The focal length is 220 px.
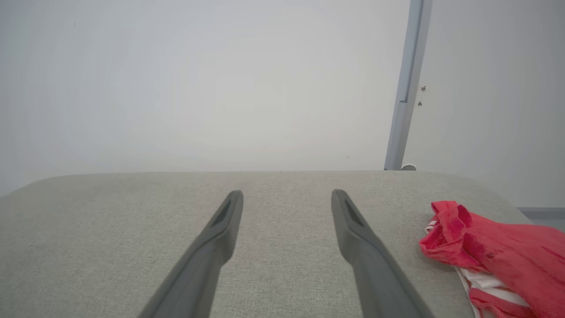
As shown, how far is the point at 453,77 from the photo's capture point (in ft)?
1.917

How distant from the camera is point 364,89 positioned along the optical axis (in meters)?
0.548

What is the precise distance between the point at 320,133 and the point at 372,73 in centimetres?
19.4

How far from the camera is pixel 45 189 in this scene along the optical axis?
490mm

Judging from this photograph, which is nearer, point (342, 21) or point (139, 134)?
point (342, 21)

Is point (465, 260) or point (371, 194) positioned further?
point (371, 194)

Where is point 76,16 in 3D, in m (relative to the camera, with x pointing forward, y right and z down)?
(0.498, -0.501, -0.345)

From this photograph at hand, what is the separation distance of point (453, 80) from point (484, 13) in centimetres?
16.7

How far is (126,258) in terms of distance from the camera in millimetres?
277

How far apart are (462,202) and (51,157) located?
45.01 inches

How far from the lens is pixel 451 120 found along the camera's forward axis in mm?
636

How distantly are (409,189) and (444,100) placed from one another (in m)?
0.416

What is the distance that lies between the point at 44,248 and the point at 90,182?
23.4cm

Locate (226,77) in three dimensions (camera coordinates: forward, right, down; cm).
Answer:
(55.7, -14.2, -20.7)

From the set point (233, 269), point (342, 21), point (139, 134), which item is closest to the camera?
point (233, 269)

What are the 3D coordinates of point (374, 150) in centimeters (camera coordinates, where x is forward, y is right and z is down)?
(61.8, 26.3, -2.1)

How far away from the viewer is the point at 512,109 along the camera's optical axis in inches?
23.79

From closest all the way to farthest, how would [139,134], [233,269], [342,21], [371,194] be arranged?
[233,269], [371,194], [342,21], [139,134]

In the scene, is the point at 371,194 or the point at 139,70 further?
the point at 139,70

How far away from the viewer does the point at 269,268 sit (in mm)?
249

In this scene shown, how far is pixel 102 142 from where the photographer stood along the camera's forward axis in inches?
26.46

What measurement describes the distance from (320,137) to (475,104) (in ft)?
1.512

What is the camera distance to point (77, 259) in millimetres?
281
